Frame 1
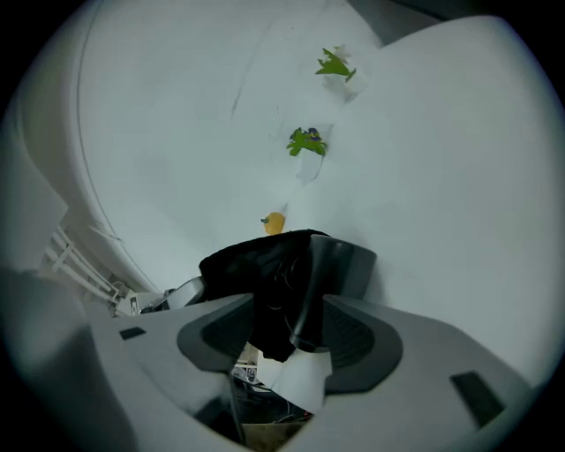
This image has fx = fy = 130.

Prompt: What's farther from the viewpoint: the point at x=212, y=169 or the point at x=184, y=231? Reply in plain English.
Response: I think the point at x=184, y=231.

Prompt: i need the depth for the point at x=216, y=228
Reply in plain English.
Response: Roughly 26.7 in.

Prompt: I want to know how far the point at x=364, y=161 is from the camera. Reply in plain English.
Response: Approximately 7.8 in.

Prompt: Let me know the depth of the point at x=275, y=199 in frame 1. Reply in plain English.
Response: The depth is 22.2 in.

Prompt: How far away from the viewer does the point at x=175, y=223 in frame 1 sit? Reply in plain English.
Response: Depth: 26.0 in.

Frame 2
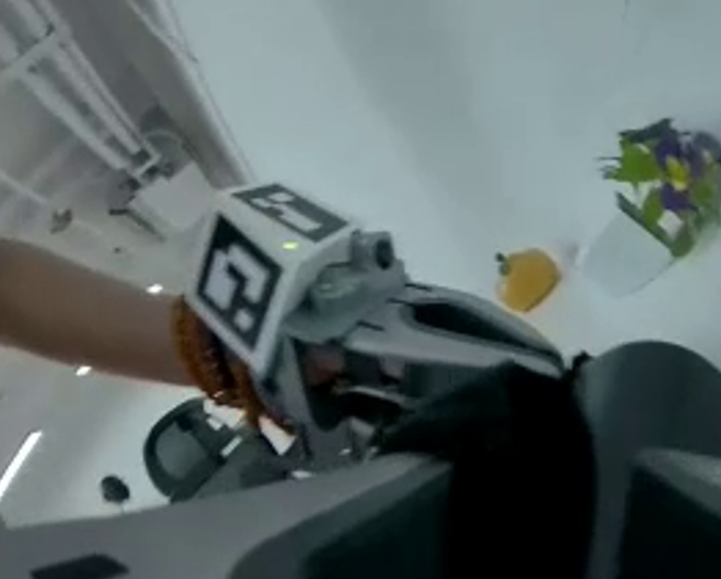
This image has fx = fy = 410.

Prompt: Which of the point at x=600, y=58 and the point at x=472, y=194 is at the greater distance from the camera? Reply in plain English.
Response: The farther one is the point at x=472, y=194.

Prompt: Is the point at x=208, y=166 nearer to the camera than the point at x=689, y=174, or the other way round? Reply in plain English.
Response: Looks like the point at x=689, y=174.

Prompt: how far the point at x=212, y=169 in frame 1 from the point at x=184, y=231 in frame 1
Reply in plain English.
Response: Best guess: 18.8 in.

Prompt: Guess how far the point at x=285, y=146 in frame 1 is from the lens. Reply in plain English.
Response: Roughly 16.4 in from the viewpoint.

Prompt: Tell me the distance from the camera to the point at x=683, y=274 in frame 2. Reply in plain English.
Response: About 9.6 in.

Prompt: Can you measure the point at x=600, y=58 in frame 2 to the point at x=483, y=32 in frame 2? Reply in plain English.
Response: Around 5.6 in, point to point.

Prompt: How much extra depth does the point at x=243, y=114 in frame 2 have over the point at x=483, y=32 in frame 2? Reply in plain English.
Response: Roughly 49.7 in farther from the camera.

